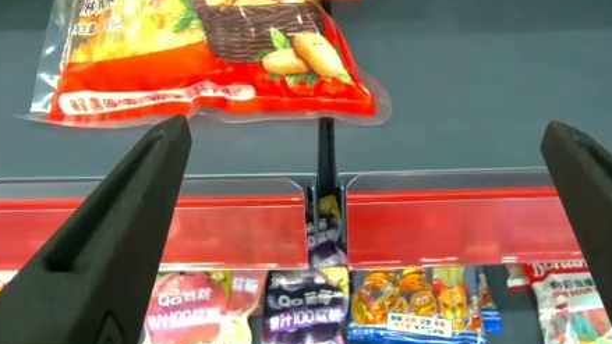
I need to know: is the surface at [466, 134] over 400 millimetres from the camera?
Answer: No.
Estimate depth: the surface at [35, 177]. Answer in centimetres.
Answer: 29.9 centimetres.
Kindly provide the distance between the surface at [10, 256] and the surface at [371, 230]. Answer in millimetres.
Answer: 238 millimetres.
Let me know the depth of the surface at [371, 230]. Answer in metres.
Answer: 0.290 metres.
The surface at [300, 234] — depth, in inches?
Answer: 11.6 inches.
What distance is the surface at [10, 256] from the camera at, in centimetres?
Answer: 31.3 centimetres.
